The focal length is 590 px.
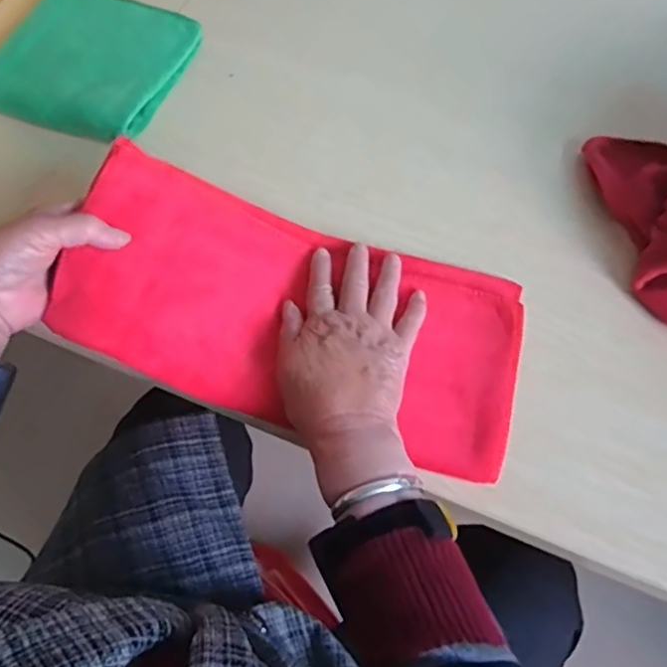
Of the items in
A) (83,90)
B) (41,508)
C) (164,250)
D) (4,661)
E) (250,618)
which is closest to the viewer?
(4,661)

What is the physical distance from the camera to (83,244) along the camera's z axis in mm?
375

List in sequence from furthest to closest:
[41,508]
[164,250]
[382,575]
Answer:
[41,508], [164,250], [382,575]

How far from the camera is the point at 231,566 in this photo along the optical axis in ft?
1.72

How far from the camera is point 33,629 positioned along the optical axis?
0.22 meters

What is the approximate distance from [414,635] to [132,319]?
25.1 cm

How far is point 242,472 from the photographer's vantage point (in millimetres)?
658

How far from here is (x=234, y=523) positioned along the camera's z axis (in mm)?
549

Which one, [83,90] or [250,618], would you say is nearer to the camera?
[250,618]

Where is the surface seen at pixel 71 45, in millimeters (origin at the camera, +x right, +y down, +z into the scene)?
(-257, -281, 562)

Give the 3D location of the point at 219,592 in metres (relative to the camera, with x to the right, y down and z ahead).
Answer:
(-0.103, 0.229, 0.519)

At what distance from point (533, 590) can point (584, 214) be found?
337mm

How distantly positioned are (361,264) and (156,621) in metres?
0.29

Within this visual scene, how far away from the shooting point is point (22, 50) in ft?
1.83

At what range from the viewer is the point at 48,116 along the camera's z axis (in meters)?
0.53

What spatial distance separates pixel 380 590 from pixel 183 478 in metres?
0.30

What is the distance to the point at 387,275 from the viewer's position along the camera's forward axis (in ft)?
1.50

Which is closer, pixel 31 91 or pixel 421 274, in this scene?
pixel 421 274

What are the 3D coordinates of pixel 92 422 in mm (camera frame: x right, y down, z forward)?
(-293, 108, 701)

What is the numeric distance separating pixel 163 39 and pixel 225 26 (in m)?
0.09

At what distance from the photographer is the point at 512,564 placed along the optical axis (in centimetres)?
53.8

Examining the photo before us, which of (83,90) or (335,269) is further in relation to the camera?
(83,90)

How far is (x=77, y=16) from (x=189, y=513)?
49.3 centimetres
